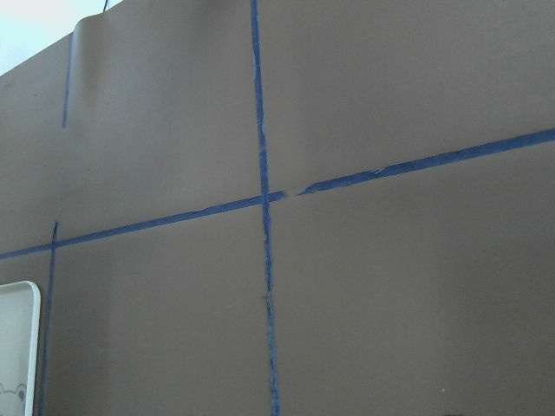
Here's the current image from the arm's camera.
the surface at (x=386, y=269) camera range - 38 centimetres.
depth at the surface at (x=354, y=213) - 40 centimetres.
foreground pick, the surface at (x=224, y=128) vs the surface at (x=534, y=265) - The surface at (x=534, y=265).
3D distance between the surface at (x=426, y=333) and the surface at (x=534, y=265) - 10 centimetres.
